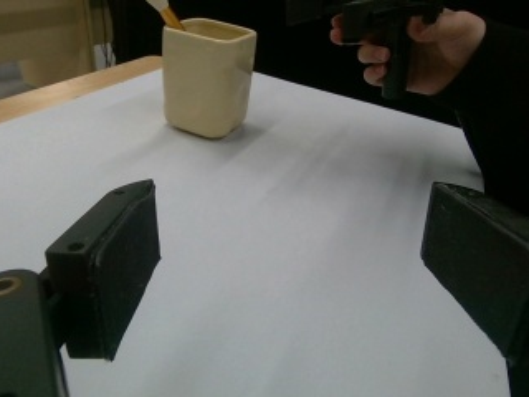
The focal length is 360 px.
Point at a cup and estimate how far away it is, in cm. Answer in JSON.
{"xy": [207, 78], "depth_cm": 36.9}
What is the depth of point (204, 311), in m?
0.232
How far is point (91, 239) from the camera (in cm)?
6.8
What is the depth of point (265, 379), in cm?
20.2
